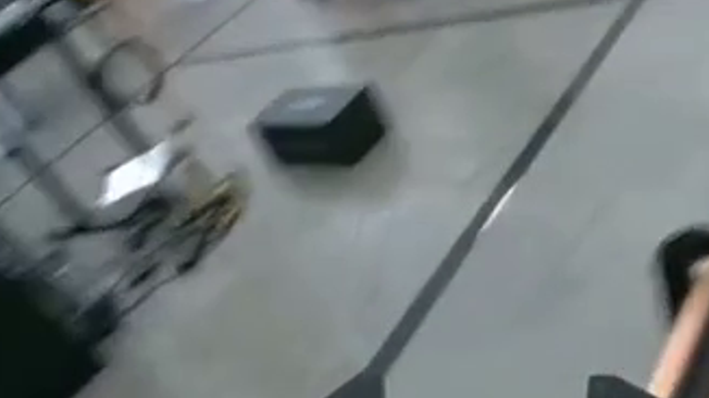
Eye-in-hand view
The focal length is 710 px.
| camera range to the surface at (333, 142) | 2.71m |
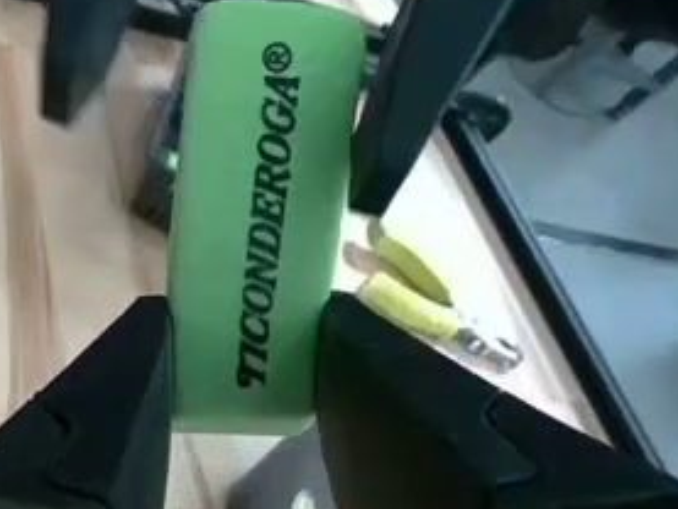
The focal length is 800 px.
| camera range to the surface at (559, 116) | 3.41m |
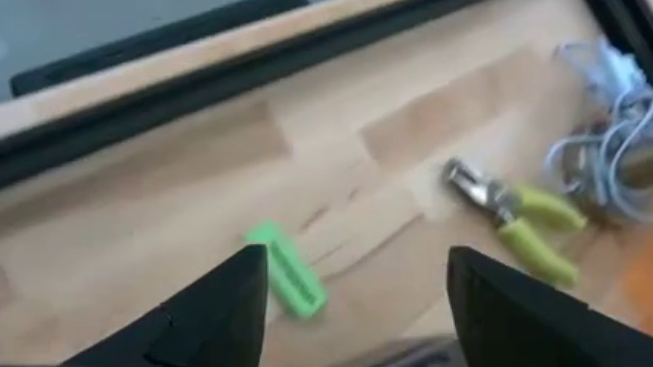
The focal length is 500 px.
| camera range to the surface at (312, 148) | 0.33m |
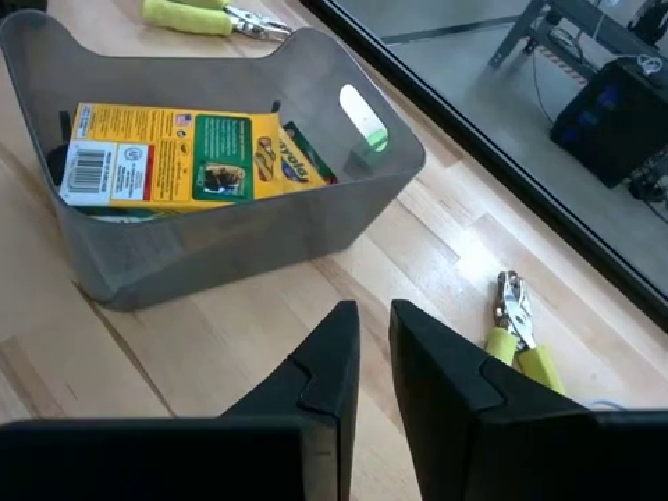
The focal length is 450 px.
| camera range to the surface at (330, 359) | 0.08m |
